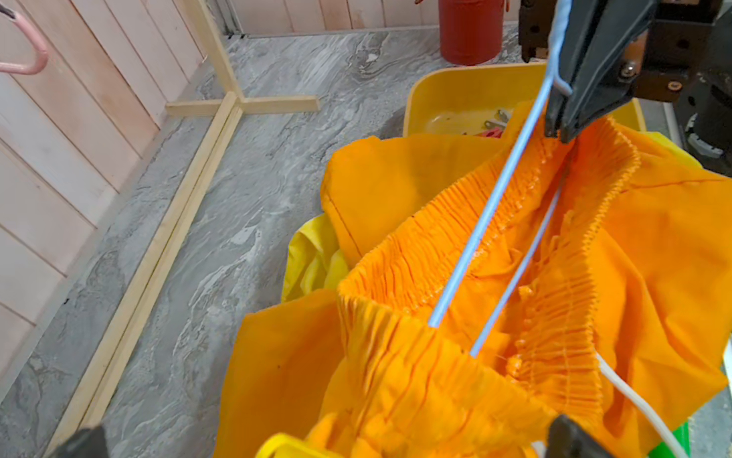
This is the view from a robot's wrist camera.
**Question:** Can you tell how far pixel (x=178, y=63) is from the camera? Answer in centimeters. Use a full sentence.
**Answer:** From the lens, pixel (x=178, y=63) is about 76.0 cm away.

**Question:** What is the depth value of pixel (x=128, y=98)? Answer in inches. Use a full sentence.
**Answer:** Relative to the camera, pixel (x=128, y=98) sits at a depth of 26.1 in.

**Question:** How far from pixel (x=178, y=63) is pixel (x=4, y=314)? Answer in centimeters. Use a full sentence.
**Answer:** Pixel (x=178, y=63) lies at a distance from pixel (x=4, y=314) of about 46.0 cm.

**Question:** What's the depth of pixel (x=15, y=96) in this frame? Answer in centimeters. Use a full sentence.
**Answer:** Along the camera's viewing axis, pixel (x=15, y=96) is 50.3 cm out.

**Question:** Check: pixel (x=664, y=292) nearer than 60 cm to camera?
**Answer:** yep

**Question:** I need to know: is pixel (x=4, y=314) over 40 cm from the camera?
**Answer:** yep

